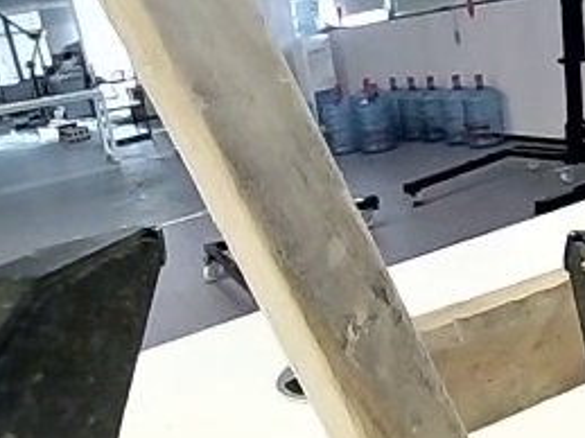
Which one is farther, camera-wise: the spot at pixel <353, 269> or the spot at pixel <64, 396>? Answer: the spot at pixel <353, 269>
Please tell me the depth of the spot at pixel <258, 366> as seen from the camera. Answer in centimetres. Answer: about 45 centimetres
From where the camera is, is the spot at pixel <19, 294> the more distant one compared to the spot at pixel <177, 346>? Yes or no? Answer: no
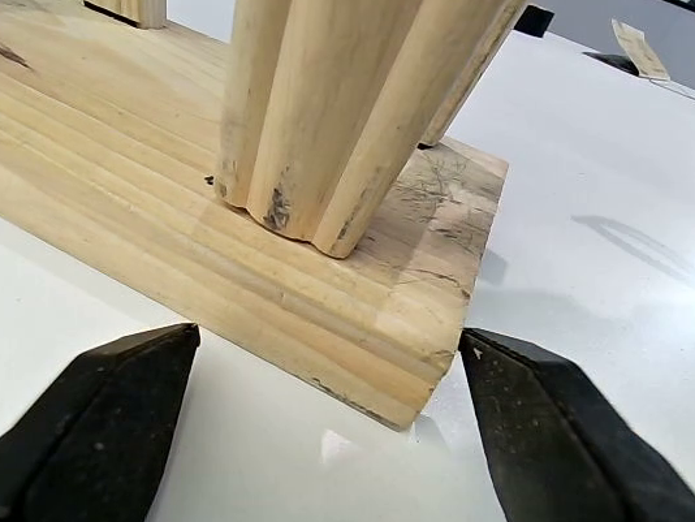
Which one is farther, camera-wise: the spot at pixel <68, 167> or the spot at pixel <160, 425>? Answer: the spot at pixel <68, 167>
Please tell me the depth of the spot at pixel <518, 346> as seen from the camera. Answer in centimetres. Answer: about 8 centimetres
